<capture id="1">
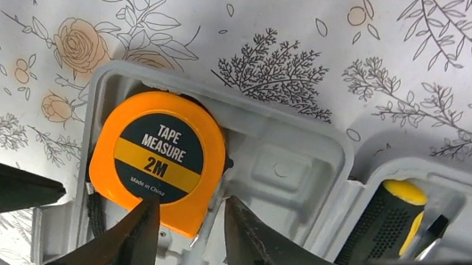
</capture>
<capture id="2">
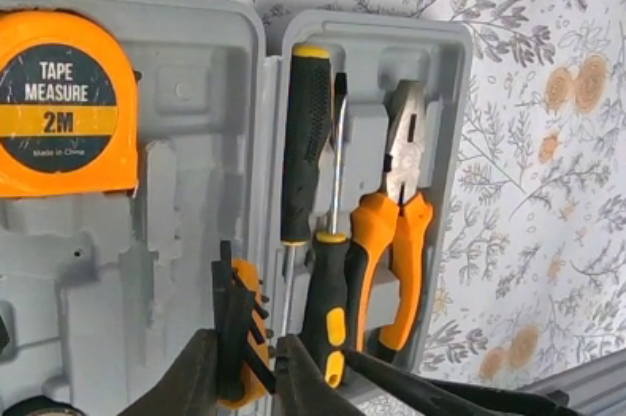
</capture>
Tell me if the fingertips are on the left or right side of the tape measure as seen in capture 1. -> right
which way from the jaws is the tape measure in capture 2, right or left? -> left
